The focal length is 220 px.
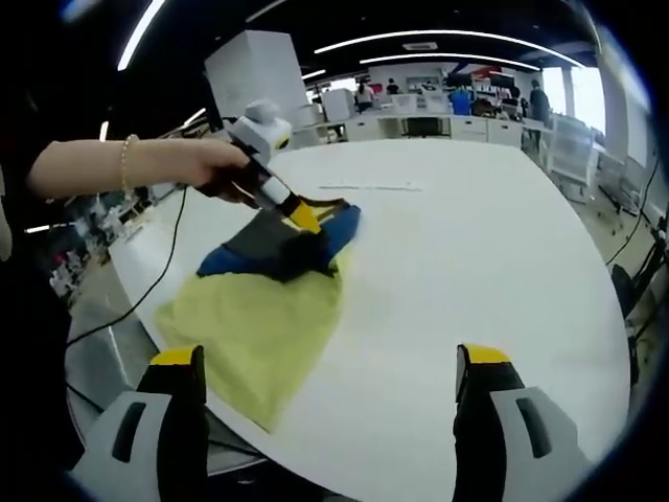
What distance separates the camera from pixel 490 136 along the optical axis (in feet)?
5.054

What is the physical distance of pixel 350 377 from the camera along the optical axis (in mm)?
206

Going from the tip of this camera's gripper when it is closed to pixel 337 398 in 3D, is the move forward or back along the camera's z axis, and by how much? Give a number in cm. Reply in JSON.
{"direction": "forward", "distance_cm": 6.2}

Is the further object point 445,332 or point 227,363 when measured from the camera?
point 227,363

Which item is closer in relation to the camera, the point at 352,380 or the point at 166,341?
the point at 352,380

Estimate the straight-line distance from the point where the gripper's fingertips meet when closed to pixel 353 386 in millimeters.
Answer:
109

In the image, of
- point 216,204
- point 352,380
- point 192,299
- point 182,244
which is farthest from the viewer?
point 216,204

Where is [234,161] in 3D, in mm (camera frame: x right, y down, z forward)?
(-119, -112, 241)

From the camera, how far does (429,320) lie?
0.770 ft

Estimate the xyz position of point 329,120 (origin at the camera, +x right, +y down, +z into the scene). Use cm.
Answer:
(-0.8, -157.3, 234.0)

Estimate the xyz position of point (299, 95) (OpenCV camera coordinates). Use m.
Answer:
(-0.488, -2.457, 2.846)

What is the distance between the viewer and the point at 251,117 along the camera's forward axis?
237 millimetres

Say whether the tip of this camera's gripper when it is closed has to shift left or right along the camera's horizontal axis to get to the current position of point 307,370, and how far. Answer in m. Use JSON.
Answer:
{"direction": "left", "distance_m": 0.036}

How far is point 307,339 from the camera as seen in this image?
253 mm

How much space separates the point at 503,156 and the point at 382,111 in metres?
2.269

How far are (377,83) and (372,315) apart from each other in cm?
749.0

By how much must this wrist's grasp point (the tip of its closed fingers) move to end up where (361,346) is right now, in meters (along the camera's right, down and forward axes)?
(0.023, 0.052, 0.105)

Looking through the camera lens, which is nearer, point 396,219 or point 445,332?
point 445,332

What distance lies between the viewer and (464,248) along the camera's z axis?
0.308 metres

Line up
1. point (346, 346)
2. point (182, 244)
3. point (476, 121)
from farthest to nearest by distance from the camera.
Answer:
1. point (476, 121)
2. point (182, 244)
3. point (346, 346)

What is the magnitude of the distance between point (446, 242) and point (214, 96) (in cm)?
390.4

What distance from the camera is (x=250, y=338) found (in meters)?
0.267

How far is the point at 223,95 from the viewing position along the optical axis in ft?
8.213

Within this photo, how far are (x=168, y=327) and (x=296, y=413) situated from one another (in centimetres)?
29.4

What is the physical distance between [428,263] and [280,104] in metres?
3.223

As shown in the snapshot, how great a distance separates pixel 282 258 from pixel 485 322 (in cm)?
32.5

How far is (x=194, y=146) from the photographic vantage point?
213 millimetres
